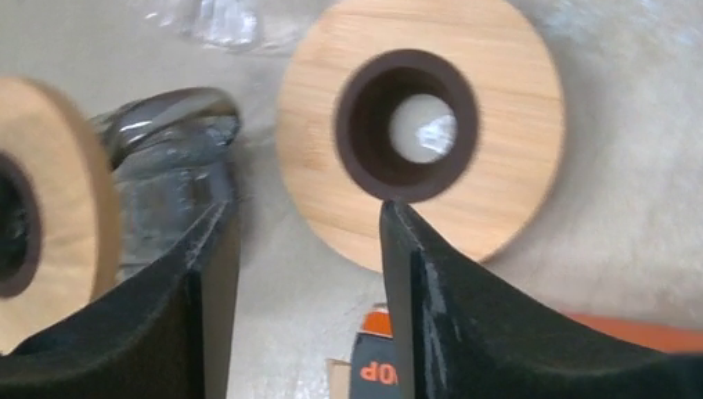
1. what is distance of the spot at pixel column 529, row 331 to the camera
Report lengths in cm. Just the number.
9.1
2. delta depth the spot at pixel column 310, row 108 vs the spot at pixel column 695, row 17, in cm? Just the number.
3.7
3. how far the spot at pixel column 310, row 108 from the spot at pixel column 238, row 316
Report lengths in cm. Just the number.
11.8
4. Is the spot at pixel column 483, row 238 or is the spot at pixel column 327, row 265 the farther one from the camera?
spot at pixel column 327, row 265
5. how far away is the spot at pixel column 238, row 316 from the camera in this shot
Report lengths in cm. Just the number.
31.0
